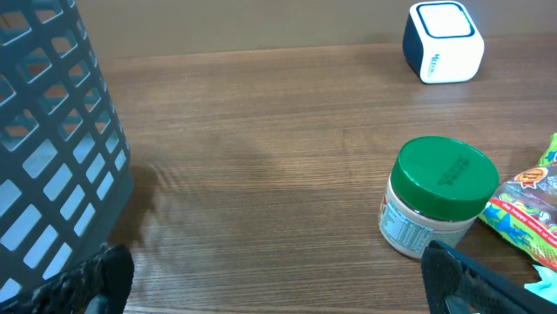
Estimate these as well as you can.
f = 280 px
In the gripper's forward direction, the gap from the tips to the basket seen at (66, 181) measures 11.0 centimeters.
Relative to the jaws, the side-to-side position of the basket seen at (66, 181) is 16.0 centimeters to the left.
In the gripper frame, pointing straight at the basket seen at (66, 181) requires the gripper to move down.
